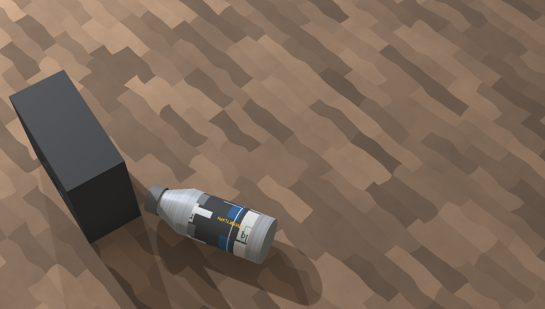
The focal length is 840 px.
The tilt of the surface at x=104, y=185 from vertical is 0 degrees.
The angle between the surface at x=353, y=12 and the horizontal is 0 degrees.
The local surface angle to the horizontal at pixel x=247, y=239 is 36 degrees.
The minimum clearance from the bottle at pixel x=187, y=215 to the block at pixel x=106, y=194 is 0.3 in.
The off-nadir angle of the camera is 32 degrees.
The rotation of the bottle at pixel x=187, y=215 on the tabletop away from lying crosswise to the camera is 23 degrees.
